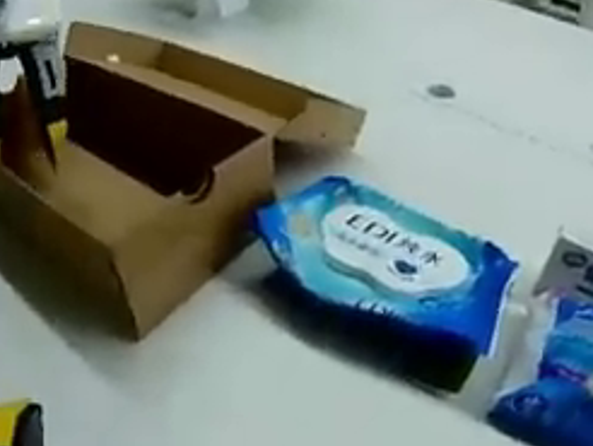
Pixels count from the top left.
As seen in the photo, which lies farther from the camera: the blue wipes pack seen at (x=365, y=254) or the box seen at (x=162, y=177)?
The box
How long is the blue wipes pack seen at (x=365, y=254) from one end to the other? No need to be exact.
Roughly 18cm
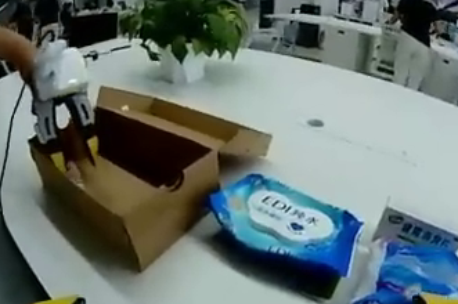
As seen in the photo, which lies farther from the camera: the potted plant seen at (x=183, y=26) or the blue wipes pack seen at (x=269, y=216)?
The potted plant
